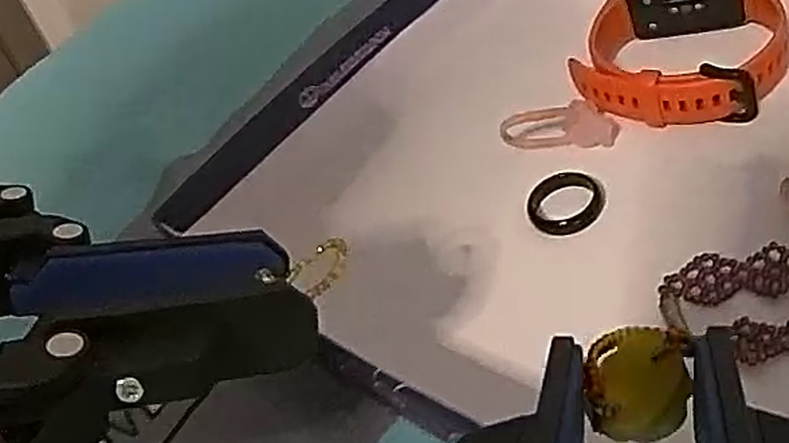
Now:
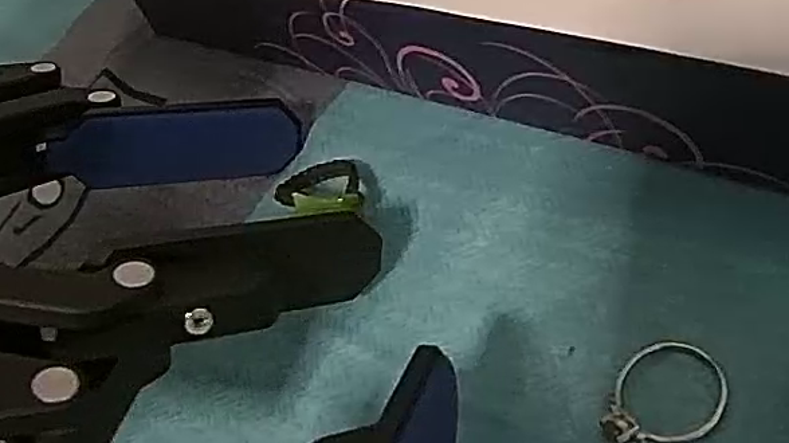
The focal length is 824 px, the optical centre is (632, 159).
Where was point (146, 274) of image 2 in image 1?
moved
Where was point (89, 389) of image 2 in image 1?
on the gripper
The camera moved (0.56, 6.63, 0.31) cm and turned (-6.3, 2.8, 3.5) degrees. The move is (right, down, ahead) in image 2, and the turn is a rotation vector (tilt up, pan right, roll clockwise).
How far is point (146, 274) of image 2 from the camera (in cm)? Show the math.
In image 1: it moved, so can't triangulate
Depth ≈ 11.2 cm
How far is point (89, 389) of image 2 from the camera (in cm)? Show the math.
In image 1: it moves with the camera, so can't triangulate
Depth ≈ 9.2 cm
